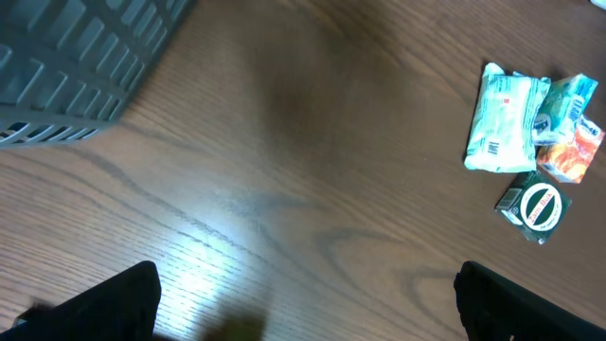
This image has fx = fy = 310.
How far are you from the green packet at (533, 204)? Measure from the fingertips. The fingertips are 37.2 cm from the green packet at (533, 204).
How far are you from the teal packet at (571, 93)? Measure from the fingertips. The fingertips are 39.2 cm from the teal packet at (571, 93).
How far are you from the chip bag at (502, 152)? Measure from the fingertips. The fingertips are 33.7 cm from the chip bag at (502, 152).
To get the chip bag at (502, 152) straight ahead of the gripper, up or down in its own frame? In the gripper frame, the vertical direction toward the chip bag at (502, 152) is down.
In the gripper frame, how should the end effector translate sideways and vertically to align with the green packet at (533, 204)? To center the green packet at (533, 204) on the tool axis, the gripper moves 26.6 cm right and 11.9 cm down.
